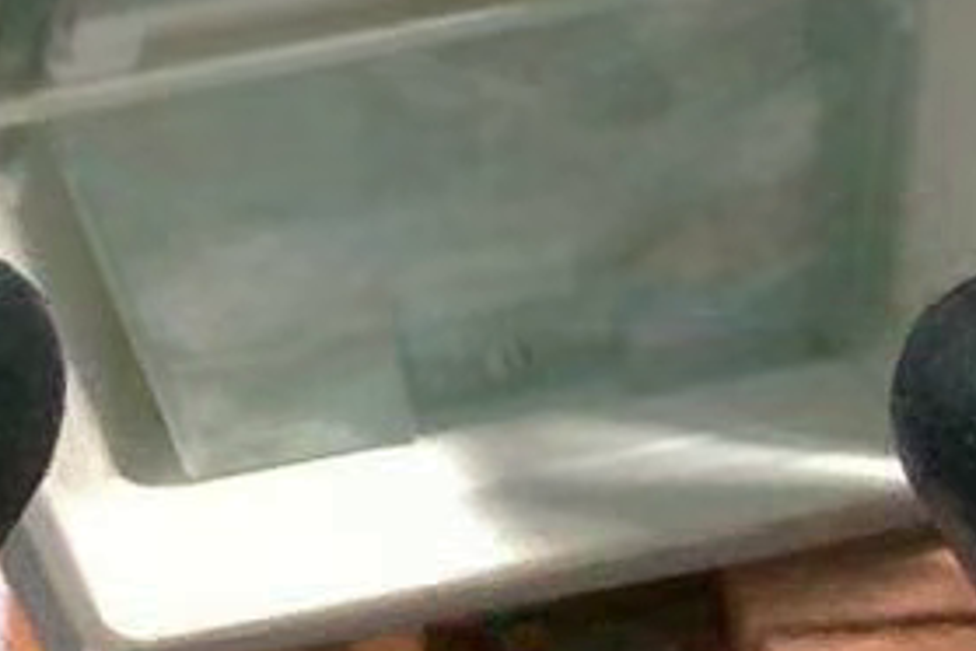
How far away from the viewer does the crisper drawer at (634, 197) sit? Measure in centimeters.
64.9 cm.
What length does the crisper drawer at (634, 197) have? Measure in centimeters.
35.7 cm.
